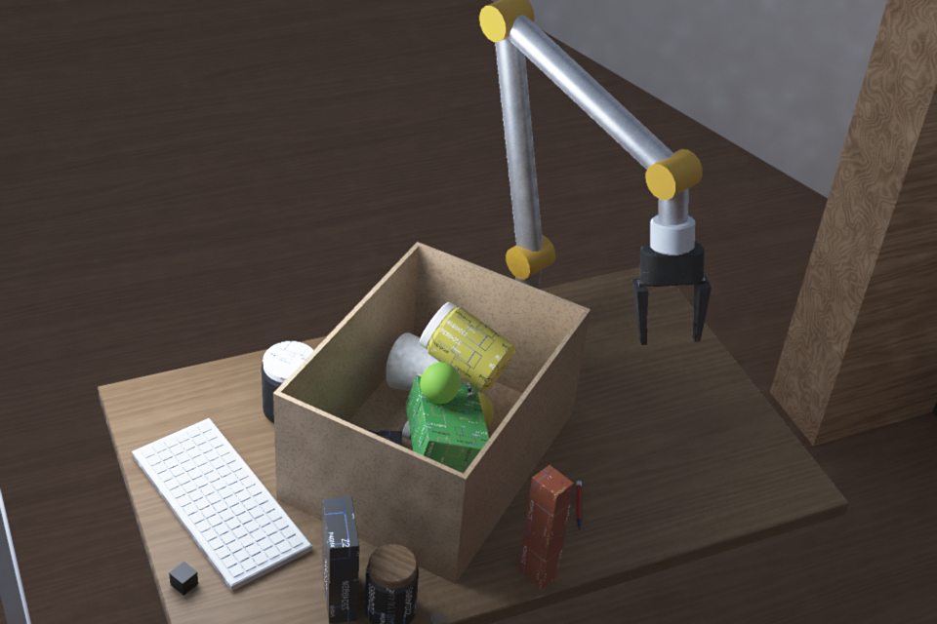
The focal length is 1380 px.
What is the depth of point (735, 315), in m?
3.895
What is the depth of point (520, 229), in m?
2.227
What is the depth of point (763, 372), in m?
3.721
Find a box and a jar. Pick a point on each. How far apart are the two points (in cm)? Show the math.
Box: pixel (341, 560), depth ≈ 178.8 cm
Jar: pixel (391, 585), depth ≈ 180.7 cm
Difference across the image ≈ 7.5 cm
Depth difference = 180.7 - 178.8 = 1.9 cm
Straight-line distance = √(difference across the image² + depth difference²) = √(7.5² + 1.9²) = 7.7 cm
